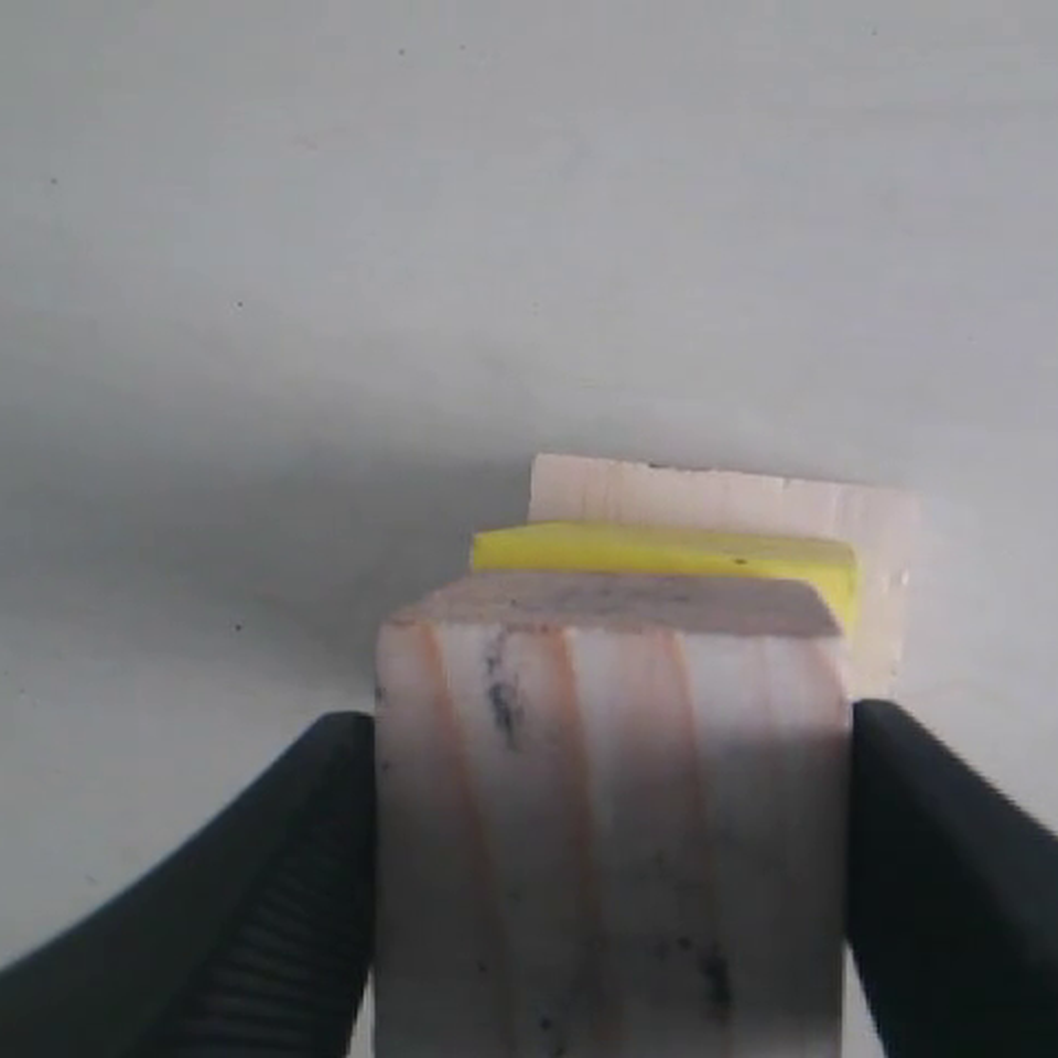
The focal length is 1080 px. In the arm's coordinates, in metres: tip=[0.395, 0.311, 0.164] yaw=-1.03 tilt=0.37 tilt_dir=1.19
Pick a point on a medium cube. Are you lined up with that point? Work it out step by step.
Medium cube: pixel (616, 816)
Going straight down, the gripper lands at: (607, 792)
Offset right in the image ≈ 0.003 m
Offset up in the image ≈ 0.002 m
Image right, in the arm's axes = (cos(yaw), sin(yaw)) = (cos(-1.03), sin(-1.03)) = (0.515, -0.857)
Image up, in the arm's axes = (-sin(yaw), cos(yaw)) = (0.857, 0.515)
Move = offset right · image right + offset up · image up = 0.003 · (0.515, -0.857) + 0.002 · (0.857, 0.515) = (0.003, -0.002) m
Goal = tip + move = (0.395, 0.311) + (0.003, -0.002) = (0.398, 0.309) m
Length of the move = √(0.003² + (-0.002)²) = 0.004 m
Lined up (within 0.02 m)? 0.004 < 0.02, so yes
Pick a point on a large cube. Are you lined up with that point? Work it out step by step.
Large cube: pixel (887, 576)
Going straight down, the gripper lands at: (607, 792)
Offset right in the image ≈ 0.035 m
Offset up in the image ≈ 0.010 m
Image right, in the arm's axes = (cos(yaw), sin(yaw)) = (cos(-1.03), sin(-1.03)) = (0.515, -0.857)
Image up, in the arm's axes = (-sin(yaw), cos(yaw)) = (0.857, 0.515)
Move = offset right · image right + offset up · image up = 0.035 · (0.515, -0.857) + 0.010 · (0.857, 0.515) = (0.027, -0.025) m
Goal = tip + move = (0.395, 0.311) + (0.027, -0.025) = (0.422, 0.286) m
Length of the move = √(0.027² + (-0.025)²) = 0.037 m
Lined up (within 0.02 m)? 0.037 ≥ 0.02, so no
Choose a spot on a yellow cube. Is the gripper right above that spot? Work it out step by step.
Yellow cube: pixel (664, 554)
Going straight down, the gripper lands at: (607, 792)
Offset right in the image ≈ -0.001 m
Offset up in the image ≈ 0.020 m
Image right, in the arm's axes = (cos(yaw), sin(yaw)) = (cos(-1.03), sin(-1.03)) = (0.515, -0.857)
Image up, in the arm's axes = (-sin(yaw), cos(yaw)) = (0.857, 0.515)
Move = offset right · image right + offset up · image up = -0.001 · (0.515, -0.857) + 0.020 · (0.857, 0.515) = (0.017, 0.011) m
Goal = tip + move = (0.395, 0.311) + (0.017, 0.011) = (0.412, 0.322) m
Length of the move = √(0.017² + 0.011²) = 0.02025 m
Lined up (within 0.02 m)? 0.02025 ≥ 0.02, so no
